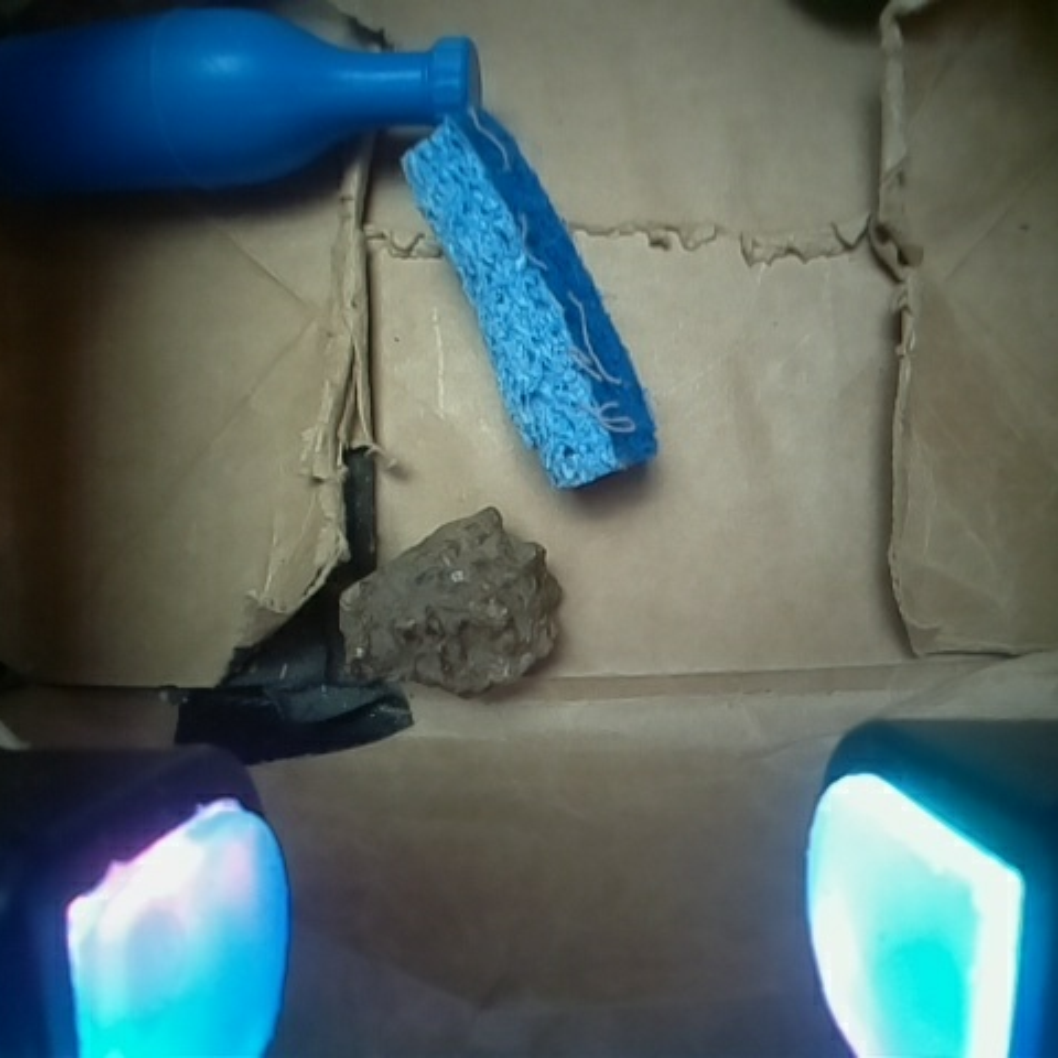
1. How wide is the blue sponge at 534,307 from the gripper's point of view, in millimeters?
Looks like 21 millimeters.
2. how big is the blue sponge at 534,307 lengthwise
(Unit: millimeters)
69 millimeters end to end.
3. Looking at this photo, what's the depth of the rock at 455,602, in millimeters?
About 127 millimeters from the camera.
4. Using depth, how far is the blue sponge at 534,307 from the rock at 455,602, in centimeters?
That's roughly 5.3 centimeters.
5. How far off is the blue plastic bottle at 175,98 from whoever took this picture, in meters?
0.130 meters.
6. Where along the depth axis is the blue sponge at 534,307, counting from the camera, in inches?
It's roughly 4.9 inches from the lens.
